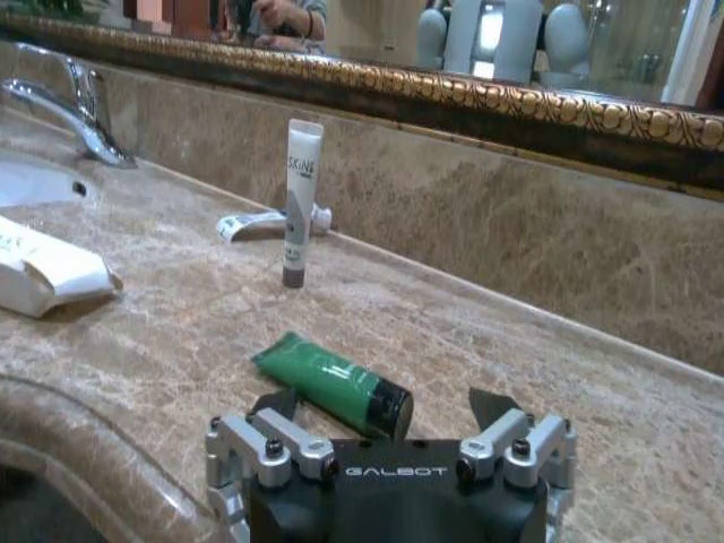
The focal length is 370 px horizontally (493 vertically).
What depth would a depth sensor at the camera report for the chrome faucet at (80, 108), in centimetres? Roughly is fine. 63 cm
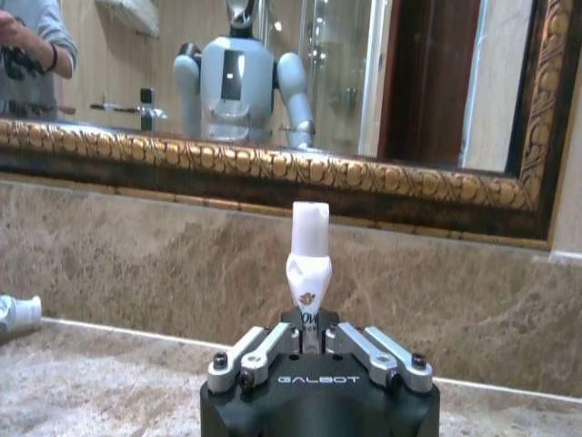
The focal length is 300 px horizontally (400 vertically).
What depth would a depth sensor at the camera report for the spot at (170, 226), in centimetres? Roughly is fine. 34 cm
